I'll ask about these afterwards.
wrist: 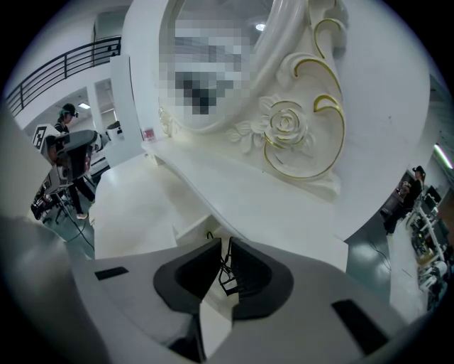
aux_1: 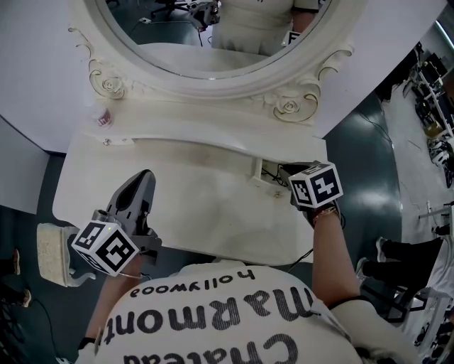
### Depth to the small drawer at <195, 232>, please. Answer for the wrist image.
It's 14.4 centimeters away.

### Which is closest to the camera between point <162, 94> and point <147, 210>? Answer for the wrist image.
Point <147, 210> is nearer the lens.

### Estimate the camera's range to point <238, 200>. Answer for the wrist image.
I'd say 15.5 centimeters.

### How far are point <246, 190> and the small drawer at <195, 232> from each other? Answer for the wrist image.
10.2 centimeters

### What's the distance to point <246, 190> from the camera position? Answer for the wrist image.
Around 17.1 centimeters.

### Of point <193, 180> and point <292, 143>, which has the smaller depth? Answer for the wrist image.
Going with point <292, 143>.

